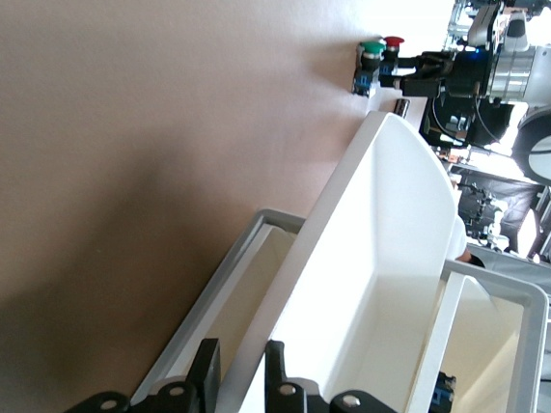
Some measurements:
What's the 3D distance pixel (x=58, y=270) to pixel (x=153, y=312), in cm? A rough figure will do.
11 cm.

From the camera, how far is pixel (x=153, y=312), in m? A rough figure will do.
0.31 m.

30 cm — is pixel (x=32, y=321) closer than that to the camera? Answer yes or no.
Yes.

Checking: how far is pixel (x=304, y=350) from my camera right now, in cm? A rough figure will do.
26 cm.

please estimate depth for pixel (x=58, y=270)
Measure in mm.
221 mm.

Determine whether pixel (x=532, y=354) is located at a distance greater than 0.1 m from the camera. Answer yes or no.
Yes.

